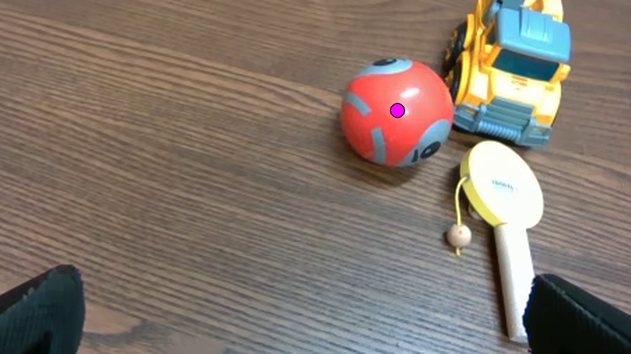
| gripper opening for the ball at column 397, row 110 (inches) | 2.2 |
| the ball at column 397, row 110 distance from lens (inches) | 8.6 |
